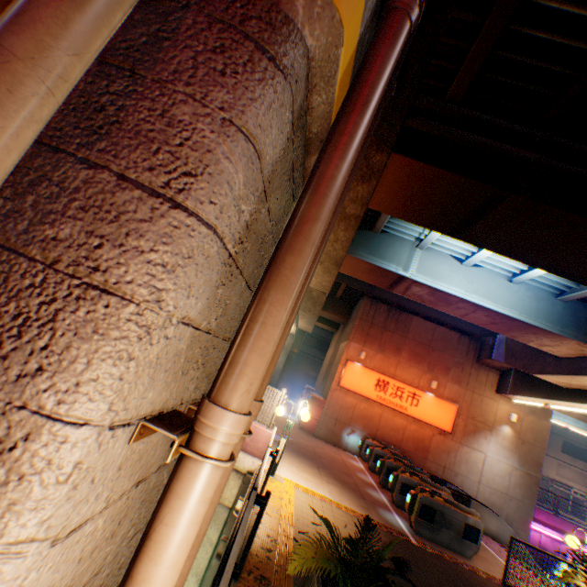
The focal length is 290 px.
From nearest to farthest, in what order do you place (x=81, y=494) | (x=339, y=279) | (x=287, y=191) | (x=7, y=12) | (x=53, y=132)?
(x=7, y=12), (x=81, y=494), (x=53, y=132), (x=287, y=191), (x=339, y=279)

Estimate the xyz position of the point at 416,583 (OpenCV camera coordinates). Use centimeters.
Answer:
(255, 601, 608)

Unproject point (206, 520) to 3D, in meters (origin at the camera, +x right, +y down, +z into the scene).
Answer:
(-0.49, 1.27, 1.65)

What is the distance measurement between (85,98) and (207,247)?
71 centimetres

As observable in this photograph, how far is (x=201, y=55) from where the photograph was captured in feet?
3.88

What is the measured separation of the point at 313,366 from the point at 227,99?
42410 mm

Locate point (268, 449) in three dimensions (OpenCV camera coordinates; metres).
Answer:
(-0.57, 3.52, 6.61)

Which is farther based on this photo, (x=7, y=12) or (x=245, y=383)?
(x=245, y=383)

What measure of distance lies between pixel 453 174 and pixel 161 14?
6.01 m

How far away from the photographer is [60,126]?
109cm

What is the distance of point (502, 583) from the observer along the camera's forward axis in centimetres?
755

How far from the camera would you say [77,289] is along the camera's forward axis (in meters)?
0.96

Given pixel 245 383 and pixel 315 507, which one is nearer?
pixel 245 383

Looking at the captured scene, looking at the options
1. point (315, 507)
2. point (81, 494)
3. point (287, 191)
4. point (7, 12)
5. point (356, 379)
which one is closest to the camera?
point (7, 12)

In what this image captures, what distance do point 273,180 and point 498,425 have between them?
68.2ft

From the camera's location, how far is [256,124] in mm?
1251

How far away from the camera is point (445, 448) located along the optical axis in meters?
16.4

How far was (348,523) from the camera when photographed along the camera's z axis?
750 centimetres

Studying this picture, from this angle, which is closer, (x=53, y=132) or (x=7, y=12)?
(x=7, y=12)

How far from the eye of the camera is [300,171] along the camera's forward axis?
7.03 ft

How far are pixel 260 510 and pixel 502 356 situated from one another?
1585cm

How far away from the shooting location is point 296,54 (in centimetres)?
136

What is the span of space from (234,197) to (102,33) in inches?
24.4
